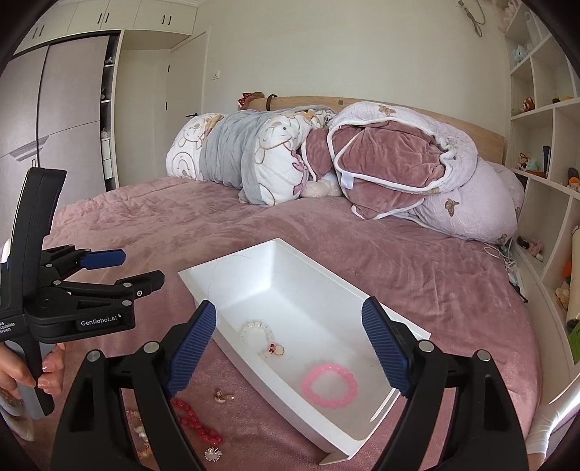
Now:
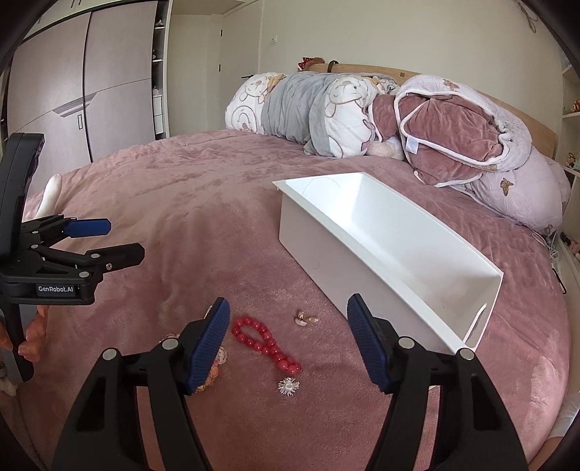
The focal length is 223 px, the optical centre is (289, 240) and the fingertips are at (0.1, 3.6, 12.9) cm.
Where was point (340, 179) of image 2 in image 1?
[252, 253]
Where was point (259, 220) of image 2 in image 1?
[179, 300]
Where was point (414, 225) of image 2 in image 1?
[327, 293]
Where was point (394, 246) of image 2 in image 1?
[315, 310]
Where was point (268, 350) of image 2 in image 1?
[193, 425]
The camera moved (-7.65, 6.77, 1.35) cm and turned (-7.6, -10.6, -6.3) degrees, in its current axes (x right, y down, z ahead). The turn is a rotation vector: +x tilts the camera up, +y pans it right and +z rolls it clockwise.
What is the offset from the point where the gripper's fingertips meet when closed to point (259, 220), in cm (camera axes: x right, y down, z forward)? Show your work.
In image 1: (179, 300)
Lens distortion: too large to triangulate
Depth ≈ 34.6 cm
Right of the camera = (x − centre x) × depth ÷ focal length = (259 − 289) × 34.6 ÷ 223 = -4.7 cm
Down from the camera = (y − centre y) × depth ÷ focal length = (220 − 240) × 34.6 ÷ 223 = -3.1 cm
Offset = (right, down, depth) − fingertips = (-4.7, -3.1, 34.6) − (0.1, 3.6, 12.9) = (-4.8, -6.7, 21.7) cm
Between the fingers? no
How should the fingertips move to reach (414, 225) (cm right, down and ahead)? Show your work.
In image 1: (327, 293)
Lens distortion: too large to triangulate
Depth ≈ 29.5 cm
Right of the camera ≈ 18.5 cm
Down from the camera ≈ -2.3 cm
Offset = (right, down, depth) − fingertips = (18.5, -2.3, 29.5) − (0.1, 3.6, 12.9) = (18.4, -5.9, 16.6) cm
Between the fingers? no
